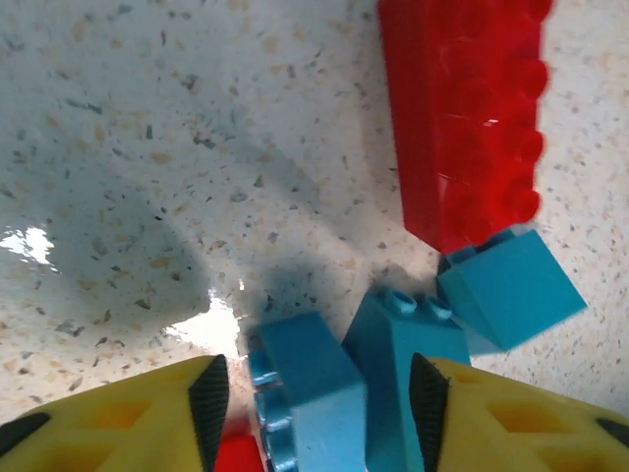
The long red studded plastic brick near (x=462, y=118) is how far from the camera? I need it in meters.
0.087 meters.

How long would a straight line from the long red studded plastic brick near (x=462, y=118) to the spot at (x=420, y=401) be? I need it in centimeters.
6.5 centimeters.

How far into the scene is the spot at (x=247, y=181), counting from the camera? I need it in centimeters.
9.5 centimeters.

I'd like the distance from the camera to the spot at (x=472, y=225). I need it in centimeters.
10.0 centimeters.

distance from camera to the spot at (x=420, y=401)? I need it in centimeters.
8.6 centimeters.

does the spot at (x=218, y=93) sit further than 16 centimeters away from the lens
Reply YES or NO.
NO.

